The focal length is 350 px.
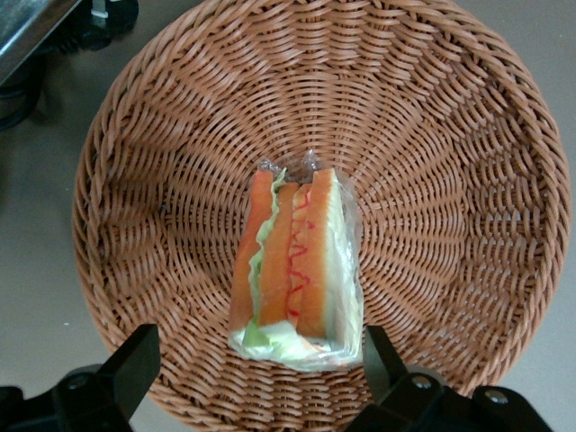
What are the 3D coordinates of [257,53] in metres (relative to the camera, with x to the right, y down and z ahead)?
(-0.020, -0.101, 0.209)

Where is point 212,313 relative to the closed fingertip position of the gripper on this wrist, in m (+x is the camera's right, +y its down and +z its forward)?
(-0.044, 0.015, 0.088)

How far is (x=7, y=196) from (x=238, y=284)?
0.200 metres

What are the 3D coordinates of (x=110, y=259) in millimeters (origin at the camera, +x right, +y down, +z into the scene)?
(-107, 23, 207)

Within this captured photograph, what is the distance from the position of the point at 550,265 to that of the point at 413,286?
0.273 feet

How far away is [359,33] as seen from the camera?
20.6 centimetres

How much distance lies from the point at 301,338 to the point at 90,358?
216mm

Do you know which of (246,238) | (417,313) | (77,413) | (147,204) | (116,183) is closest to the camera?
(77,413)

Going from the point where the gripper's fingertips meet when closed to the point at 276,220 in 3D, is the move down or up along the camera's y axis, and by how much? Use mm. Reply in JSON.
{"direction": "up", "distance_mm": 53}

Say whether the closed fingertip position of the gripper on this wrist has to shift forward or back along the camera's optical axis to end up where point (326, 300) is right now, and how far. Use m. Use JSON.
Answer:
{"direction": "back", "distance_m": 0.023}

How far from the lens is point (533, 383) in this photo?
0.973 ft

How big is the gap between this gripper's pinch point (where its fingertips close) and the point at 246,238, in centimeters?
4.7

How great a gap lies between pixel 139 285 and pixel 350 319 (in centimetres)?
13.6

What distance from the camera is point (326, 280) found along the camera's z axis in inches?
5.77

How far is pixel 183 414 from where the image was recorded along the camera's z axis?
8.59 inches

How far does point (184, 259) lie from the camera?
0.241 metres

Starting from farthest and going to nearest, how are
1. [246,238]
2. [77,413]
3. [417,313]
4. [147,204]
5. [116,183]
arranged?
[417,313]
[147,204]
[116,183]
[246,238]
[77,413]

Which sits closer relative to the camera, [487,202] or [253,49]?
[253,49]

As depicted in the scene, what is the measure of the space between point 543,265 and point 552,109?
0.413ft

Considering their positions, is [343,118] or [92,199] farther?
[343,118]

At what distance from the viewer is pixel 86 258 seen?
0.197m

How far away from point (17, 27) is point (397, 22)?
186 millimetres

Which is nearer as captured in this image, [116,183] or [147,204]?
[116,183]

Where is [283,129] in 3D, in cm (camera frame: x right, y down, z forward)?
(-0.5, -6.1, 23.3)

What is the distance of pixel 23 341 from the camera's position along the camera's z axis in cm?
26.0

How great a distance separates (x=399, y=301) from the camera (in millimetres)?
256

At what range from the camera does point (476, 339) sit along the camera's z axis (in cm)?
23.5
